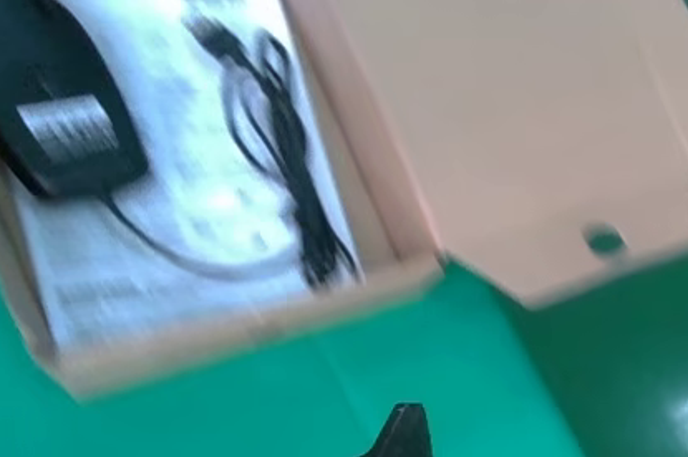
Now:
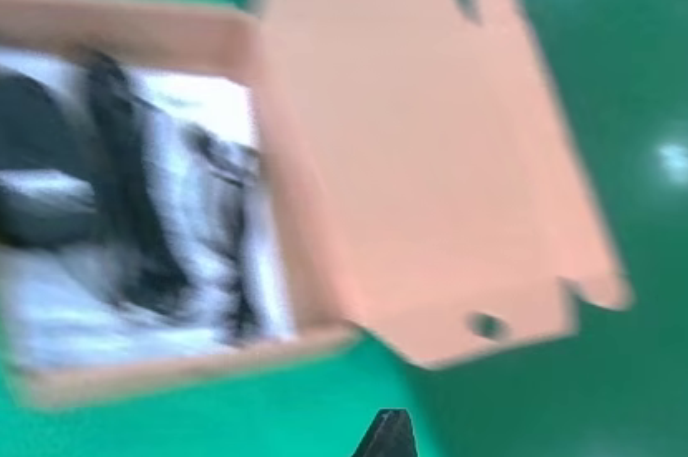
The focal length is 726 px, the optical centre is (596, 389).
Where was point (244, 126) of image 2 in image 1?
[277, 16]
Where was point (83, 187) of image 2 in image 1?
[100, 118]
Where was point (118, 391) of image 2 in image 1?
[174, 364]
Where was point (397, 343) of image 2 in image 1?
[492, 274]
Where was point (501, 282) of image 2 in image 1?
[610, 186]
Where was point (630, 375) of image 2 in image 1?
out of view
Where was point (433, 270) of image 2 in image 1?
[528, 179]
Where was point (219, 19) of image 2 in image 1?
out of view
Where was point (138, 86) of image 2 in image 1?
out of view
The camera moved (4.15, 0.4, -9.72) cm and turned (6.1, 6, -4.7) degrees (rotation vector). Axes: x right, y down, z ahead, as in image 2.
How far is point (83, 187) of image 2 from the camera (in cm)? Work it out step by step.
Match in image 1: (100, 118)
Lens distortion: too large to triangulate
Estimated depth ≈ 43.5 cm
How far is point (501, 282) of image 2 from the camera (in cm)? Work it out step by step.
Match in image 1: (610, 186)
Lens distortion: small
Without the rotation = (610, 186) rotated by (-6.1, -6, 4.7) degrees = (548, 266)
Shift in x = 548 − 501 = 47 px
Pixels from centre = 548 − 596 = -48 px
Depth = (focal length × move right − pixels from centre × move ahead) / shift = (726 × 4.15 − (-48) × (-9.72)) / 47 = (3012.9 − 466.56) / 47 = 2546.34 / 47 = 54.2 cm
